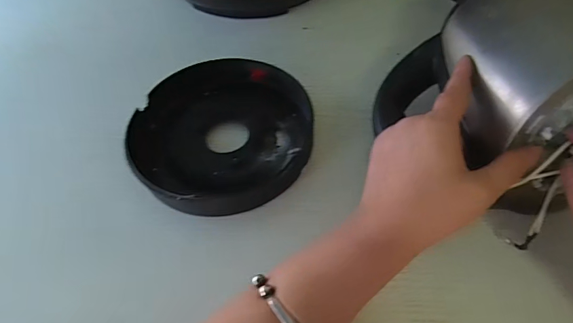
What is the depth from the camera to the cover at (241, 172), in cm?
36.1
